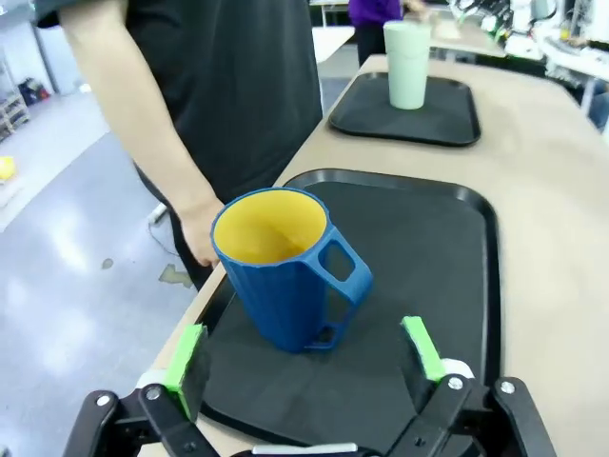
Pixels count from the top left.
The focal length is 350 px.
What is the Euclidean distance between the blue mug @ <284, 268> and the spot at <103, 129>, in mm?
3777
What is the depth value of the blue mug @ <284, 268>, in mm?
192
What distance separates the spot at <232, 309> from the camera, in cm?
31.5
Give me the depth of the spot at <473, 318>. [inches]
10.9
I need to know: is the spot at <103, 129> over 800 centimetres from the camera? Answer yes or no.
no
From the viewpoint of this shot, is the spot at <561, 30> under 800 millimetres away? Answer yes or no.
no
